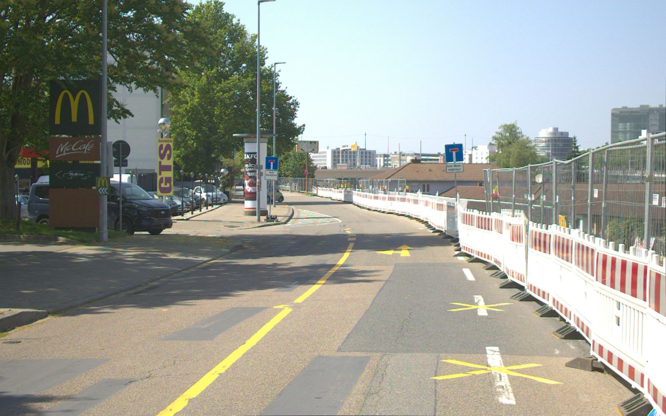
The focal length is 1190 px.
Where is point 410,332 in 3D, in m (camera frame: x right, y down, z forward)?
(0.85, 1.37, 12.68)

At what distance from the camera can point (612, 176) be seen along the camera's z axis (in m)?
13.1

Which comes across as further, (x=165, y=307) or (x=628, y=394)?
(x=165, y=307)

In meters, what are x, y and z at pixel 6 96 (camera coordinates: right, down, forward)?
(-9.41, -3.08, 34.48)

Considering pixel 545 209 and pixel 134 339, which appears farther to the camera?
pixel 545 209

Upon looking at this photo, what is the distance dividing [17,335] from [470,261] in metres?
14.0

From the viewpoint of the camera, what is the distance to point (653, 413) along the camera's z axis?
7820 millimetres

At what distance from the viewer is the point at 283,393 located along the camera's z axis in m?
9.03

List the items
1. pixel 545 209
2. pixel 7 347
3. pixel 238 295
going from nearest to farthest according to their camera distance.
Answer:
1. pixel 7 347
2. pixel 238 295
3. pixel 545 209

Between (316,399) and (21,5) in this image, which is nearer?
(316,399)

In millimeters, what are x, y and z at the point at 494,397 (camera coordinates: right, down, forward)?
(1211, 1424, 8776)

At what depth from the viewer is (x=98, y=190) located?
33806 millimetres

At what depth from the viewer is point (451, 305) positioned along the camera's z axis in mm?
15774

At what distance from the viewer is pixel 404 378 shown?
31.6ft

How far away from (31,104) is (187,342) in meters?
22.4

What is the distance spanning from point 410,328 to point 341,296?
425 cm

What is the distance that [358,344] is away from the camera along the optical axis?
11.6 metres

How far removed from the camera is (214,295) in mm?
17860

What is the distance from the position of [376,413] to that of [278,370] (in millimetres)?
2037

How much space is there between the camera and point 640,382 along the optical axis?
8.51m

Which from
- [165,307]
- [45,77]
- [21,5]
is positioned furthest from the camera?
[45,77]

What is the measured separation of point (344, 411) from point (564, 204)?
9673mm

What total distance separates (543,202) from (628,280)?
11671mm
